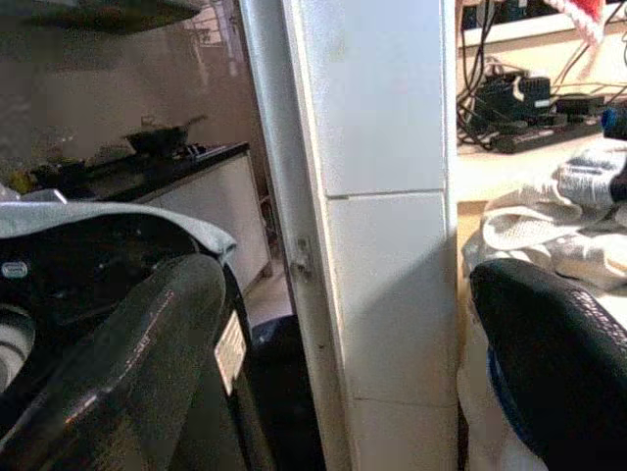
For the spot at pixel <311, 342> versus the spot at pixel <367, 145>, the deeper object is the spot at pixel <311, 342>.
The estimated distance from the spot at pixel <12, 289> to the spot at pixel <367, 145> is 14 in.
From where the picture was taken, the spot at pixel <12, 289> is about 14 in away.
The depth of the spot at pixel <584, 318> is 3 in.
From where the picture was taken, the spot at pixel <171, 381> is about 3 in away.
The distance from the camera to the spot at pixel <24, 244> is 14 in.
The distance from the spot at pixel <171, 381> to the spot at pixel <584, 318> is 3 in.
